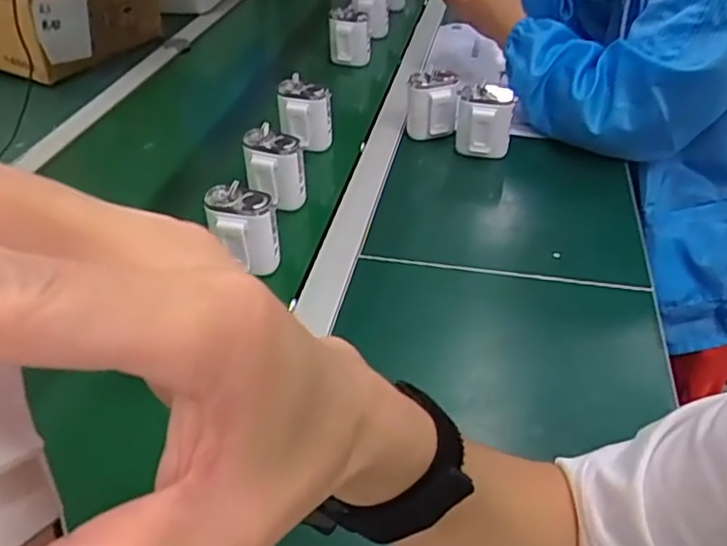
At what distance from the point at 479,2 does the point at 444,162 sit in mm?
268

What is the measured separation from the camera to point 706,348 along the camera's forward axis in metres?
0.96

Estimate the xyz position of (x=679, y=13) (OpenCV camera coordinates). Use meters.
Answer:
(0.347, -0.285, 0.704)

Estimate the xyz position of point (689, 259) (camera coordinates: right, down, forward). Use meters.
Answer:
(0.443, -0.019, 0.870)

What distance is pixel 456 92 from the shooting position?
0.83 meters

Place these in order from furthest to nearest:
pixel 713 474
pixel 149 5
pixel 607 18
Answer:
pixel 149 5 → pixel 607 18 → pixel 713 474

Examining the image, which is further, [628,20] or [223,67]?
[223,67]

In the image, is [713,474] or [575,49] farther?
[575,49]

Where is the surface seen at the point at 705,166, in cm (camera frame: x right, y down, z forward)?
(45.7, -14.2, 85.6)

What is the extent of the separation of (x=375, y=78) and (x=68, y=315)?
1.25m

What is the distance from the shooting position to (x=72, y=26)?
1040mm

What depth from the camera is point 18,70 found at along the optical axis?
1.05 m

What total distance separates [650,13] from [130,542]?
0.80 meters

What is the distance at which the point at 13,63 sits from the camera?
1052 millimetres

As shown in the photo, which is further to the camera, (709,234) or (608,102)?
(709,234)

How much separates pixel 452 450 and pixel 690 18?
0.66 m

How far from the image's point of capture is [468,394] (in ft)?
1.72

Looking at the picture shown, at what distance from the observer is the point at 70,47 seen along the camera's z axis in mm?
1054

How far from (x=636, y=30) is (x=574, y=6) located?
33.8 centimetres

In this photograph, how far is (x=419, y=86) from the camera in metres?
0.83

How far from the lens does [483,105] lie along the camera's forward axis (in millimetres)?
785

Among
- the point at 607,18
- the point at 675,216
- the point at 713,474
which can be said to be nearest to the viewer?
the point at 713,474

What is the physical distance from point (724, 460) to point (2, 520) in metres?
0.27
